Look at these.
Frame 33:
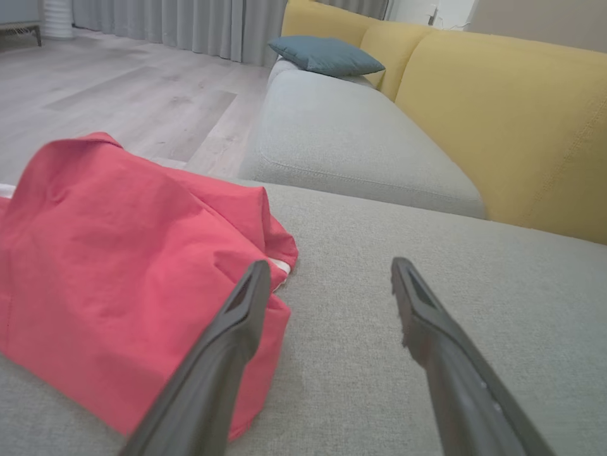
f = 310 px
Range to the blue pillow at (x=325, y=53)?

156.0 centimetres.

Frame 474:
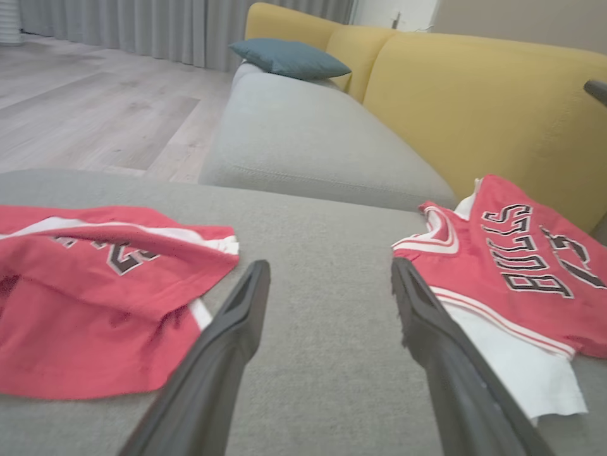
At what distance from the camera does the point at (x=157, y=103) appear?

190.8 centimetres.

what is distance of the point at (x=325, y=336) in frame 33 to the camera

24.2 centimetres.

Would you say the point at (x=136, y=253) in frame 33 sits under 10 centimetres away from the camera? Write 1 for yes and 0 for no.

0

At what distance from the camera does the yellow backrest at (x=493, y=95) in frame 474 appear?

67.5 centimetres.

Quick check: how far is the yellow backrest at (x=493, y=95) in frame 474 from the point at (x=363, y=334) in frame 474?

70.4 centimetres.

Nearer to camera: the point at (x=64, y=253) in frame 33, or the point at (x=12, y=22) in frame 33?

The point at (x=64, y=253) in frame 33.

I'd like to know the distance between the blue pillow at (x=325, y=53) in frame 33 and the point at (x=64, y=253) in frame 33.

165.5 centimetres.

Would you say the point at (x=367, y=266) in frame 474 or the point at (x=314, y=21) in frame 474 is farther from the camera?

The point at (x=314, y=21) in frame 474.

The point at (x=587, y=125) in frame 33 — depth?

53.0 centimetres.

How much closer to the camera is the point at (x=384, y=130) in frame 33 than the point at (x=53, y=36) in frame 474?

218.7 centimetres.

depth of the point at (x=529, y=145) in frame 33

63.3 centimetres.

